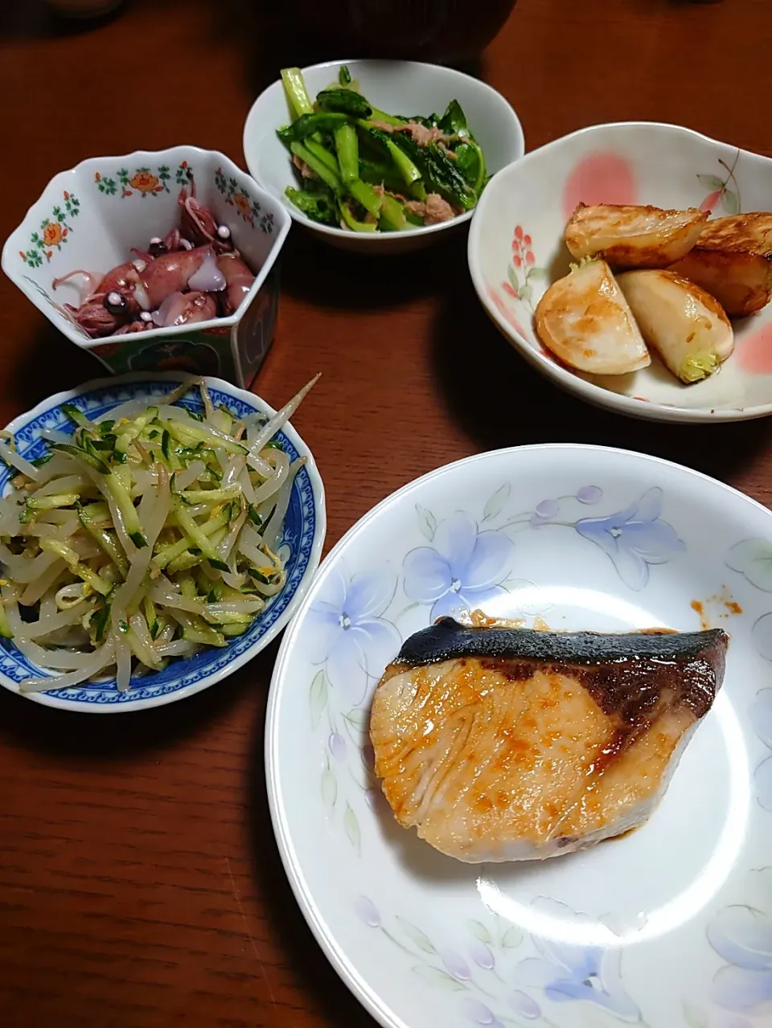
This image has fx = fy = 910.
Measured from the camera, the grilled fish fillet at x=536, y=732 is 28.2 centimeters away.
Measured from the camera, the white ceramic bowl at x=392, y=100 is 43.5 centimeters away.
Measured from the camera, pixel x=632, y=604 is 33.1 centimeters away.
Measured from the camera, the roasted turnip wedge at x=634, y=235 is 36.5 centimeters away.
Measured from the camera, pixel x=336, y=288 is 40.3 centimeters away.
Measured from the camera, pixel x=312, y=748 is 28.3 centimeters away.
